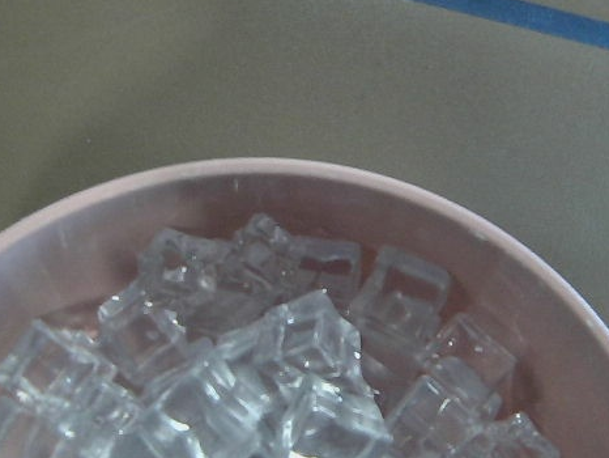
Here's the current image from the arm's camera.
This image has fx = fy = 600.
1. is the spot at pixel (213, 1) closer than 43 cm to the camera
yes
2. Straight-line distance, the spot at pixel (79, 268) to the cubes located at (284, 380)?
6.5 cm
3. Please identify which of the cubes located at (284, 380) and the spot at pixel (549, 47) is nearest the camera.
the cubes located at (284, 380)
4. hey which is further back, the spot at pixel (523, 143) or the spot at pixel (164, 300)
the spot at pixel (523, 143)
